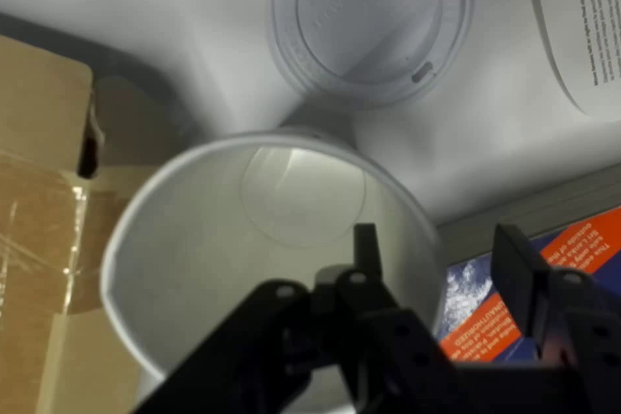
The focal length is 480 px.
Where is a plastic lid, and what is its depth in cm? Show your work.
Location: (368, 30)
Edge pixels: (270, 36), (463, 36)
Apparent size = 463 - 270 = 193 px
Actual size ≈ 8.7 cm
Depth = focal length * actual size / apparent size = 480 * 8.7 / 193 = 21.6 cm
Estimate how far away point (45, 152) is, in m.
0.169
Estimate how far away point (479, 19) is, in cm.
22.1
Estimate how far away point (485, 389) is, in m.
0.089
